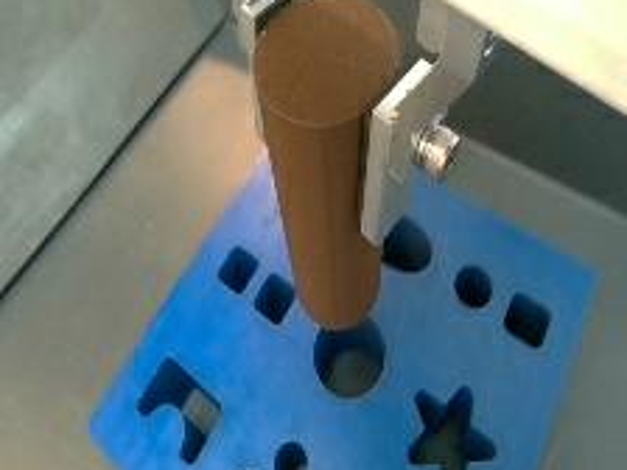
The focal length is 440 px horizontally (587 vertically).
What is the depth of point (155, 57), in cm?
44.6
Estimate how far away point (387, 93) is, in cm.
11.4
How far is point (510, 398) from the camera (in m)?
0.24
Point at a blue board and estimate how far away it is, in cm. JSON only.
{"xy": [244, 423], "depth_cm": 25.6}
